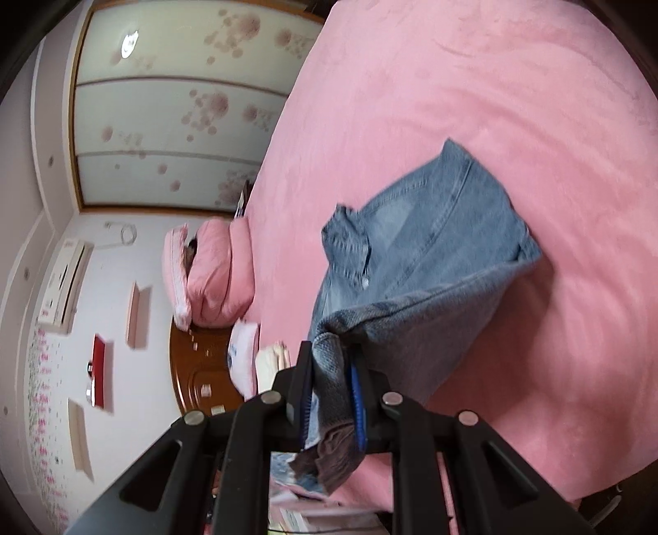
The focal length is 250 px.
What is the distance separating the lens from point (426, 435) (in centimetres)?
6.1

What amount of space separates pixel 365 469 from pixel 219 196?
96.15 inches

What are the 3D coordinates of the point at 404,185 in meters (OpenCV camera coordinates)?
(0.122, -0.161, 0.386)

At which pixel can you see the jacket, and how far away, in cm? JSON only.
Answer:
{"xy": [432, 239], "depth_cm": 34.4}

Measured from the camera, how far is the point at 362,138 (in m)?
0.498

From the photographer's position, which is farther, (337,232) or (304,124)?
(304,124)

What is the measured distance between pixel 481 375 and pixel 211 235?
5.122ft

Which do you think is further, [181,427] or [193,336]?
[193,336]

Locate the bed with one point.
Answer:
(514, 103)

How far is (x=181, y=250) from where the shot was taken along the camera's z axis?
1362 millimetres

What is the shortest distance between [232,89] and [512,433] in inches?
86.97

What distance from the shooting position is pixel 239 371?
45.55 inches

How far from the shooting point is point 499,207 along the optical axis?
9.30 inches

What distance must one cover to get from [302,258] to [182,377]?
1193mm

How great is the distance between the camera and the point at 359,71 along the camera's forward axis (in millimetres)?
498

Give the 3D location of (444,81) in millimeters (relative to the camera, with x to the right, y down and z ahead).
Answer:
(187, -331, 284)

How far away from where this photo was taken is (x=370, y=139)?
46.8cm

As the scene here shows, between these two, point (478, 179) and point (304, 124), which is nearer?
point (478, 179)

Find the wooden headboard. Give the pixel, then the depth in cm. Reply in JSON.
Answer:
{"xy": [198, 375], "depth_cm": 135.4}

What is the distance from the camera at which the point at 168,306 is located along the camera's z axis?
161.7 cm
